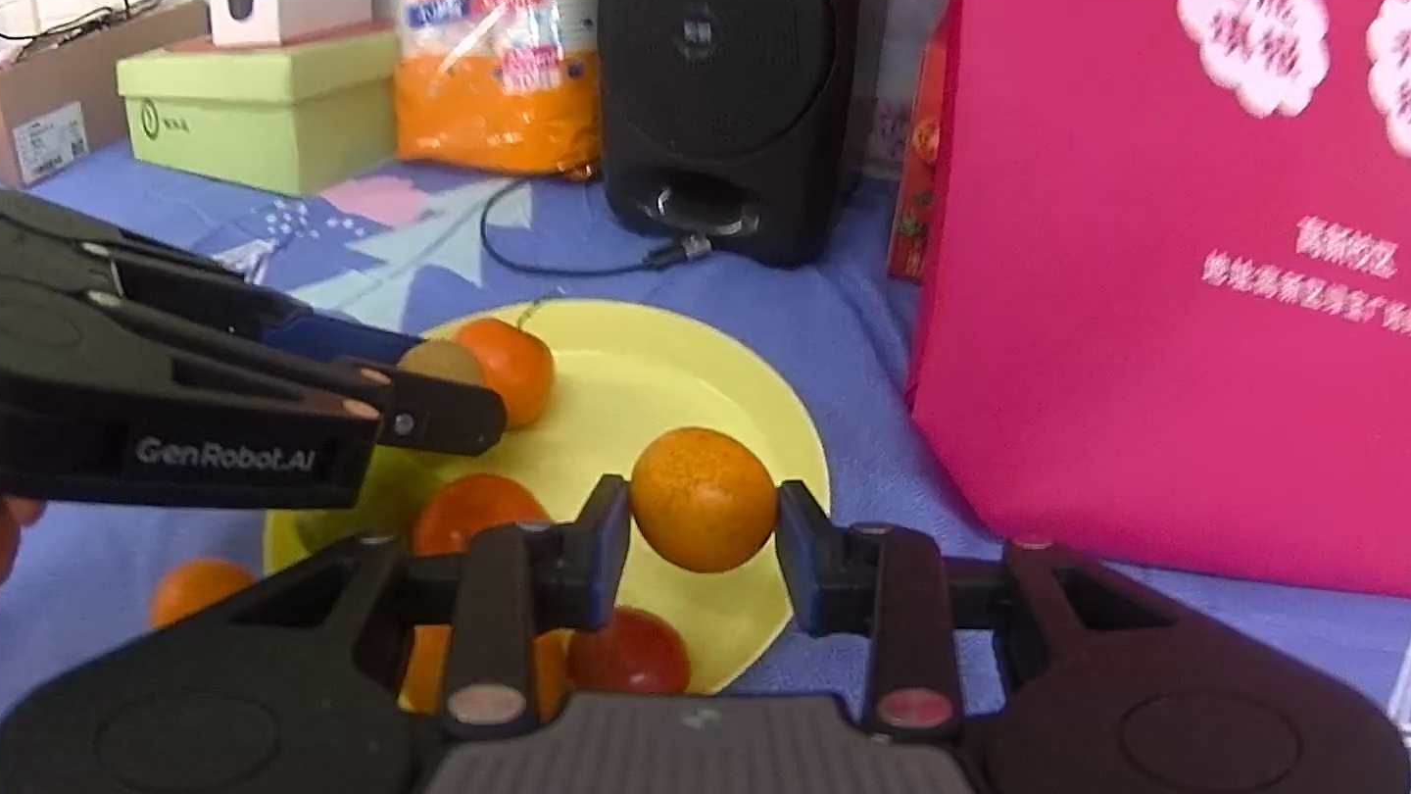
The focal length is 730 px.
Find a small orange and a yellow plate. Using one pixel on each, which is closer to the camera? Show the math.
Small orange: pixel (704, 500), depth: about 12.7 cm
Yellow plate: pixel (639, 372), depth: about 28.4 cm
Compare the depths: 12.7 < 28.4
Closer to the camera: small orange
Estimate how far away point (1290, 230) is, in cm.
17.9
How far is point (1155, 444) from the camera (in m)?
0.19
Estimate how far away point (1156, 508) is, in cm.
19.2
